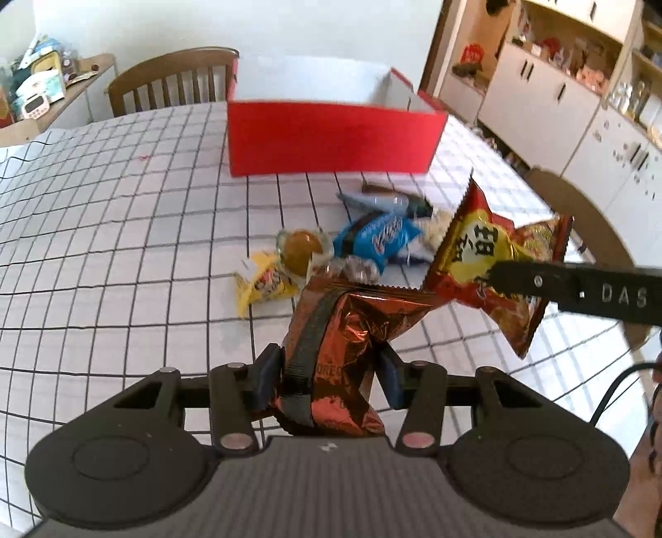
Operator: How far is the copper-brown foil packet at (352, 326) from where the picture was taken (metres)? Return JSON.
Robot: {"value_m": 0.125}
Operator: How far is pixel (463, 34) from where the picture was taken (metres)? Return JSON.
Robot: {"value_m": 2.086}
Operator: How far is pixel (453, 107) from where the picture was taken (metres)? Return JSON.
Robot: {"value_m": 2.513}
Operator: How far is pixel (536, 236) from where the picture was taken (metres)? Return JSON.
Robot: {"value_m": 0.172}
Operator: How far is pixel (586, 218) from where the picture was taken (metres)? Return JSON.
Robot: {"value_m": 0.472}
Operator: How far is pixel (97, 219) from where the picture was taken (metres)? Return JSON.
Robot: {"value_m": 0.303}
